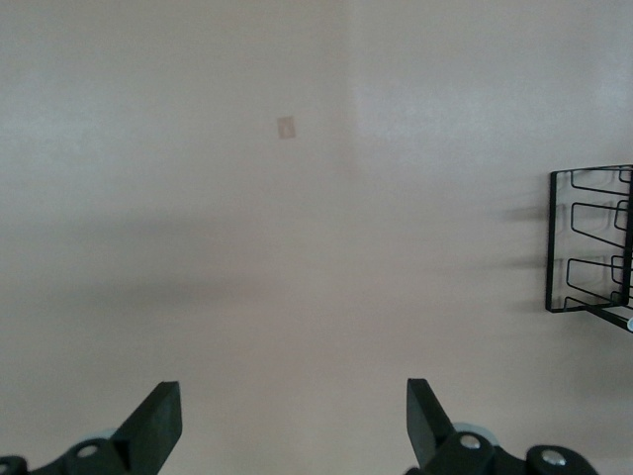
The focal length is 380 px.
farther from lens, the spot at (616, 449) or the spot at (322, 165) = spot at (616, 449)
the spot at (367, 443) depth (from camera) (cm) = 65
the spot at (20, 428) depth (cm) = 61
nearer to lens (the spot at (230, 24) / the spot at (250, 441)) = spot at (230, 24)
